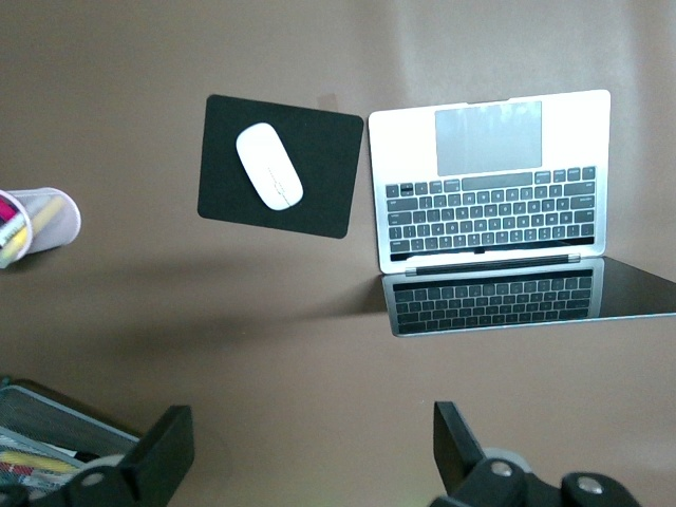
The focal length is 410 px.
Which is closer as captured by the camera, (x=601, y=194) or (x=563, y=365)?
(x=601, y=194)

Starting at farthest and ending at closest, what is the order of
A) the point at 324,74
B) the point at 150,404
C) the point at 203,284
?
the point at 150,404 → the point at 203,284 → the point at 324,74

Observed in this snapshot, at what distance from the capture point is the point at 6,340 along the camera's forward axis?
23.74 inches

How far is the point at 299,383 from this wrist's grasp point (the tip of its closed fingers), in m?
0.46

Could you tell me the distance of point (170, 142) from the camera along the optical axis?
0.54 metres

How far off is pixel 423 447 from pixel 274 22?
62.5 cm

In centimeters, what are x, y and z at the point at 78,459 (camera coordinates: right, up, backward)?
(-36.1, -27.7, -55.7)

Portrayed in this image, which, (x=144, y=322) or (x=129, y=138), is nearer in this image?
(x=129, y=138)

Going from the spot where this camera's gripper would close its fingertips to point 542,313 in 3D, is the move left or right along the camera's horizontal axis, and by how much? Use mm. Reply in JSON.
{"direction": "right", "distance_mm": 198}

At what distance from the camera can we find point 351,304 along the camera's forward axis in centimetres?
57.5

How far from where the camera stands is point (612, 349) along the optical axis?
0.57 metres

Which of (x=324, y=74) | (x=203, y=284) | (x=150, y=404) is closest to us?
(x=324, y=74)

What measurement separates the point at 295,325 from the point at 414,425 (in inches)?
9.19

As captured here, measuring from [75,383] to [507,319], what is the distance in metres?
0.62

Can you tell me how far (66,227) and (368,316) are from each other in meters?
0.42

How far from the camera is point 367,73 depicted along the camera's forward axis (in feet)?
1.69

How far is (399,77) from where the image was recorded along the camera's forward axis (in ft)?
1.69

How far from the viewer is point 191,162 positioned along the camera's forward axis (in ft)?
1.78

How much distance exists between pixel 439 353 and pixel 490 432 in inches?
5.91

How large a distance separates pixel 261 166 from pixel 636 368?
0.59 metres

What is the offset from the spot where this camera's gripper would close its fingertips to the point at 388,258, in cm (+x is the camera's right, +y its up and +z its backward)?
(7.4, 6.2, -39.2)

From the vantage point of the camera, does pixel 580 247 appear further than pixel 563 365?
No

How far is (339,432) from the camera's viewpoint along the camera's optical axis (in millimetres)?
614

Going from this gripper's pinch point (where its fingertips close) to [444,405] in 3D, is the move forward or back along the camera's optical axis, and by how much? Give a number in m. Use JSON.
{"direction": "back", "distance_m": 0.021}

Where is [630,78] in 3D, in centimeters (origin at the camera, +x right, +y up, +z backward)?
(36.0, 22.4, -50.6)

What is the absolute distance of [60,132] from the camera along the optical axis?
542mm

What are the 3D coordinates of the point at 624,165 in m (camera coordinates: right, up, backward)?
(0.368, 0.120, -0.526)
